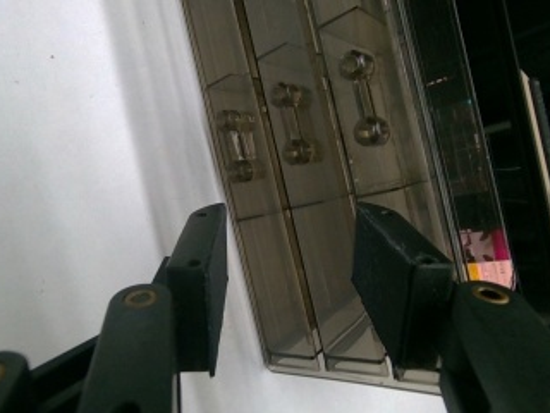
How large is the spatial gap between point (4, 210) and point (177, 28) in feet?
0.41

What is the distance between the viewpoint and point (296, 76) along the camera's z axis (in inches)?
6.35

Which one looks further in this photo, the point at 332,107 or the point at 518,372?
the point at 332,107

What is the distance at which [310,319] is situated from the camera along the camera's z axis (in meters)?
0.18

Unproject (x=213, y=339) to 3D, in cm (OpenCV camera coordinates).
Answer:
(-1.3, 2.7, 7.6)

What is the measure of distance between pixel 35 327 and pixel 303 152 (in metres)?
0.12

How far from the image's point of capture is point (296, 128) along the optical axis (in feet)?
0.54

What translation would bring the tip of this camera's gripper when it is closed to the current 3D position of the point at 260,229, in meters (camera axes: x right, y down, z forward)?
(-0.011, 0.005, 0.073)

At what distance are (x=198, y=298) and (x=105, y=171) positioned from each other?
99 millimetres

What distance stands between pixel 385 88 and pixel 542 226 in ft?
4.41

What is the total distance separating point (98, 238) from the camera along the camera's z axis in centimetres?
14.1

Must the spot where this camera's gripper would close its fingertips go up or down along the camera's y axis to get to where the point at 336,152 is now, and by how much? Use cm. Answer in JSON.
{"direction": "up", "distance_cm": 2.9}

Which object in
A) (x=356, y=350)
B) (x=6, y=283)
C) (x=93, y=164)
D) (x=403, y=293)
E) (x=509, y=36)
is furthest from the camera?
(x=509, y=36)

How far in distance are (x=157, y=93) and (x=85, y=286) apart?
9.2 centimetres

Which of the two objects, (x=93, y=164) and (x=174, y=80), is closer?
(x=93, y=164)

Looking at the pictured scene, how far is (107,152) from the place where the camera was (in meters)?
0.15

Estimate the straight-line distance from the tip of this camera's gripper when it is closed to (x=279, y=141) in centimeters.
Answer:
6.7

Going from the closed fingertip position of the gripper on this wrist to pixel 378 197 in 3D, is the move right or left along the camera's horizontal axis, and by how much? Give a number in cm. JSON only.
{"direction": "right", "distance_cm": 3.7}

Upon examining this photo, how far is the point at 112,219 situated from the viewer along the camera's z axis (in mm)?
147

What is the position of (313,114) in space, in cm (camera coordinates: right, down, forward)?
(1.6, -3.9, 15.9)

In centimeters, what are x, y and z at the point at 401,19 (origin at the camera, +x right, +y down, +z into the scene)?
(4.5, -6.7, 13.5)

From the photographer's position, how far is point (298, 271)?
0.581ft

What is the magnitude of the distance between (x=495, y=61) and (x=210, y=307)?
4.440 feet

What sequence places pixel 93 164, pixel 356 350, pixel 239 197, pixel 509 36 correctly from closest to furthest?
pixel 93 164 → pixel 356 350 → pixel 239 197 → pixel 509 36

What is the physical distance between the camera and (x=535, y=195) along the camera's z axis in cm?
120.7

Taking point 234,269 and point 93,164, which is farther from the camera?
point 234,269

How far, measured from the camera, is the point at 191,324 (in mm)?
72
